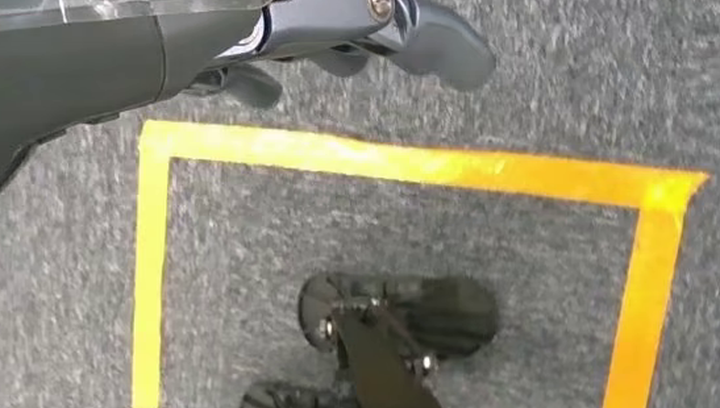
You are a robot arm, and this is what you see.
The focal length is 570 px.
**Which is farther out, the spot at (313, 123) or the spot at (693, 146)?
A: the spot at (313, 123)
B: the spot at (693, 146)**
A

**Which is farther out, the spot at (657, 108) or the spot at (194, 133)?
A: the spot at (657, 108)
B: the spot at (194, 133)**
B

**Which is farther out, the spot at (578, 57) or the spot at (249, 283)?
A: the spot at (249, 283)
B: the spot at (578, 57)**
A

